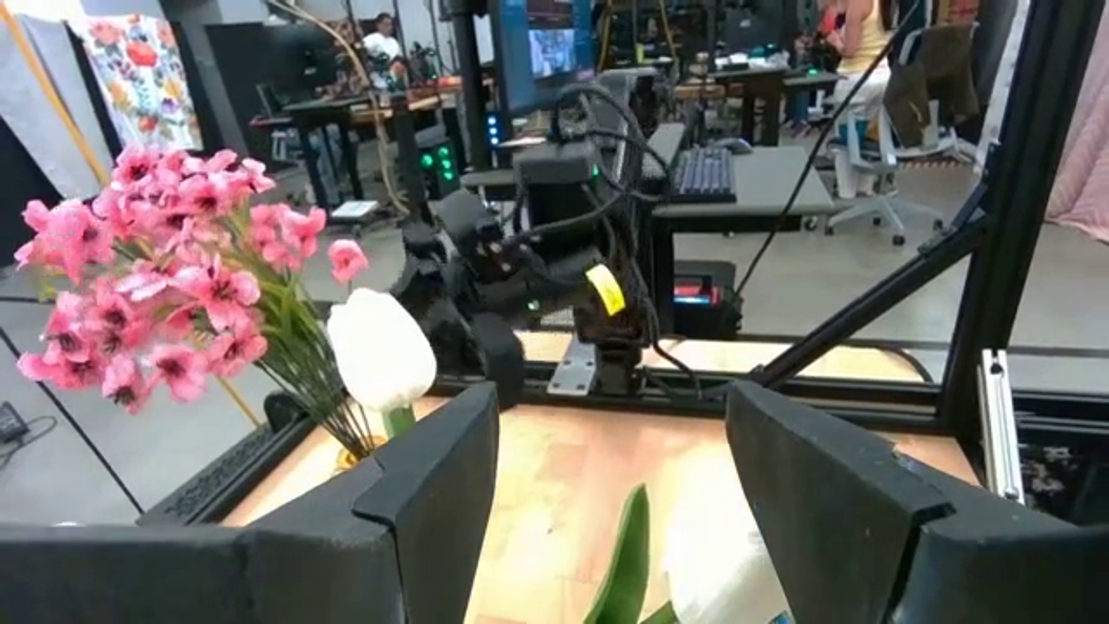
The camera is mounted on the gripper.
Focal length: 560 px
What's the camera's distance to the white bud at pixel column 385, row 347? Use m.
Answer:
~0.21 metres
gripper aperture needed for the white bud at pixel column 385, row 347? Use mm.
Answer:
~35 millimetres
